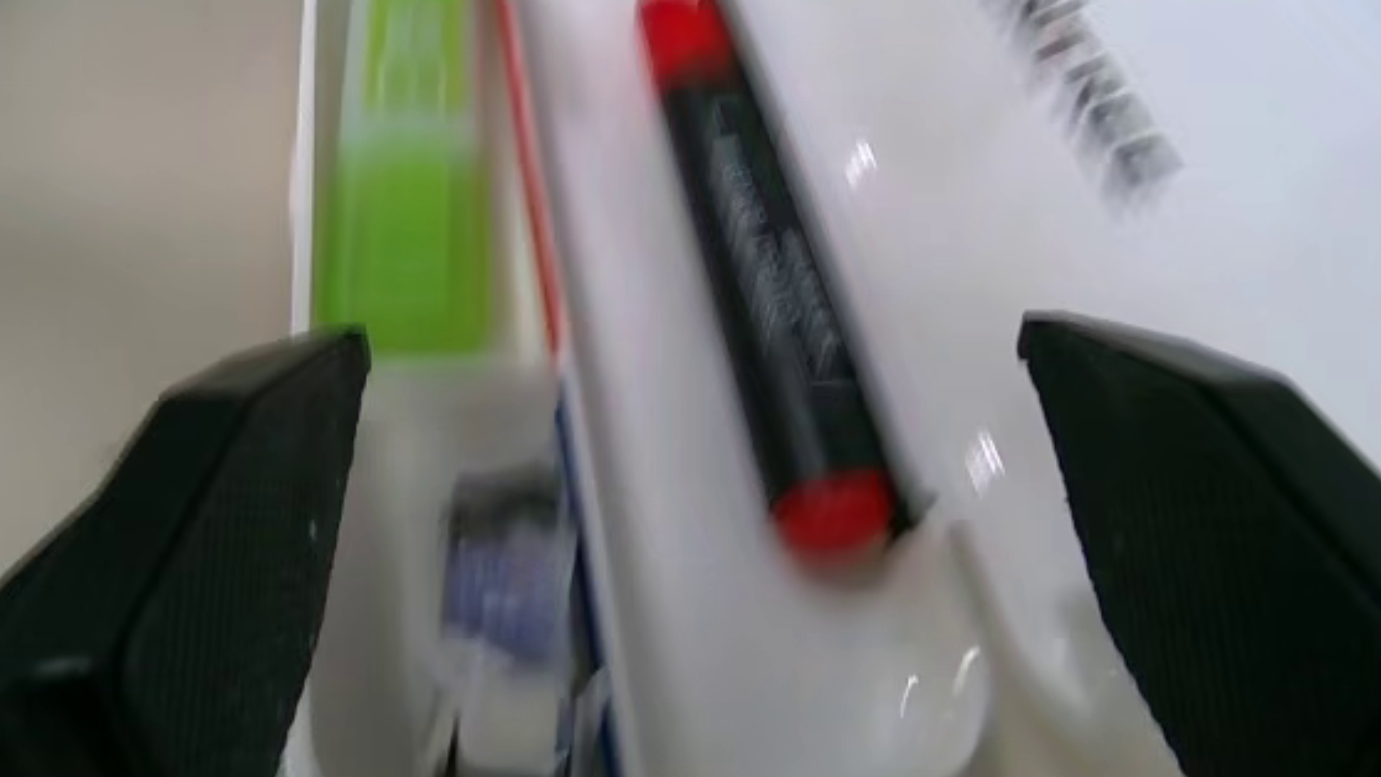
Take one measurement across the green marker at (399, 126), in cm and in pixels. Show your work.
Actual size ≈ 2.5 cm
Edge pixels: (340, 126), (481, 126)
Size in pixels = 481 − 340 = 141 px
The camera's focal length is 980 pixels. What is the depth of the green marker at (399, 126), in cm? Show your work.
Distance = focal length × actual size / size in pixels = 980 × 2.5 / 141 = 17.4 cm
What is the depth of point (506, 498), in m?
0.138
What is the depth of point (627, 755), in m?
0.131
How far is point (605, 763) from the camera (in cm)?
13.0
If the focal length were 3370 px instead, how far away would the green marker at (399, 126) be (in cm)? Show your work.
Distance = focal length × actual size / size in pixels = 3370 × 2.5 / 141 = 59.8 cm
